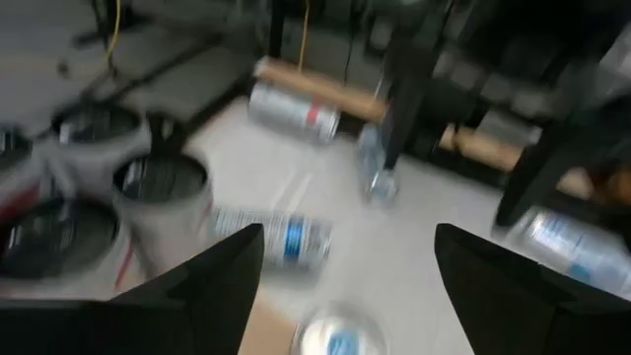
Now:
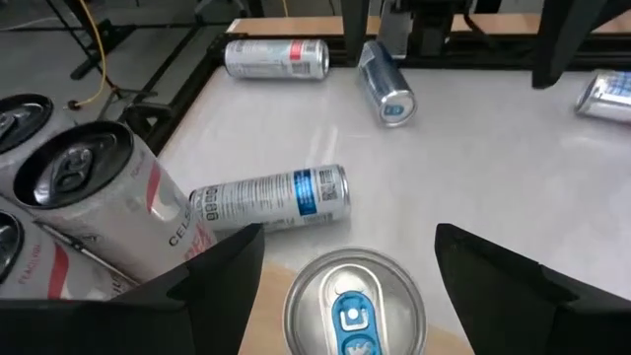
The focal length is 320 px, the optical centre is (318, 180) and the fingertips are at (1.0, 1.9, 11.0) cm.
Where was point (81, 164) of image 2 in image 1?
[166, 178]
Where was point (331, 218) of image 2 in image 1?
[307, 268]
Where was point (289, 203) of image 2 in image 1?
[278, 245]
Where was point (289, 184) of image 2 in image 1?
[283, 229]
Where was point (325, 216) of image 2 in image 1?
[303, 266]
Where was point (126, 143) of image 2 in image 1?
[202, 176]
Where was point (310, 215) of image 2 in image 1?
[291, 262]
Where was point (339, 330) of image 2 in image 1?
out of view
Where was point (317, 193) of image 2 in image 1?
[304, 243]
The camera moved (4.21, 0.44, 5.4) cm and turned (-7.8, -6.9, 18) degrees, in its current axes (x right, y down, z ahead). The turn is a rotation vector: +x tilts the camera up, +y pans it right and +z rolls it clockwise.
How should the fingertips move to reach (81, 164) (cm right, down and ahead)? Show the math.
Match in image 1: (166, 178)
Lens distortion: small
Corrected for the turn = (166, 178) rotated by (7.8, 6.9, -18) degrees = (210, 175)
Shift in x = 210 - 81 = 129 px
Pixels from centre = 210 - 318 = -108 px
Depth = (focal length * move right - pixels from centre * move ahead) / shift = (320 * 4.21 - (-108) * 5.4) / 129 = (1347.2 - (-583.2)) / 129 = 1930.4 / 129 = 15.0 cm
Right of the camera: about -11.3 cm
Down from the camera: about -0.8 cm
From the fingertips = (right, down, depth) - fingertips = (-11.3, -0.8, 15.0) - (1.0, 1.9, 11.0) = (-12.3, -2.7, 4.0) cm
If I closed now, would that point be between the fingertips? no
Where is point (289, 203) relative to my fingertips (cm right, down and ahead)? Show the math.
Match in image 1: (278, 245)
Lens distortion: small
Corrected for the turn = (278, 245) rotated by (7.8, 6.9, -18) degrees = (331, 204)
Shift in x = 331 - 289 = 42 px
Pixels from centre = 331 - 318 = 13 px
Depth = (focal length * move right - pixels from centre * move ahead) / shift = (320 * 4.21 - 13 * 5.4) / 42 = (1347.2 - 70.2) / 42 = 1277 / 42 = 30.4 cm
Right of the camera = (x - centre x) * depth / focal length = (289 - 318) * 30.4 / 320 = -2.8 cm
Down from the camera = (y - centre y) * depth / focal length = (203 - 180) * 30.4 / 320 = 2.2 cm
From the fingertips = (right, down, depth) - fingertips = (-2.8, 2.2, 30.4) - (1.0, 1.9, 11.0) = (-3.8, 0.3, 19.4) cm
If I closed now, would that point be between the fingertips? no
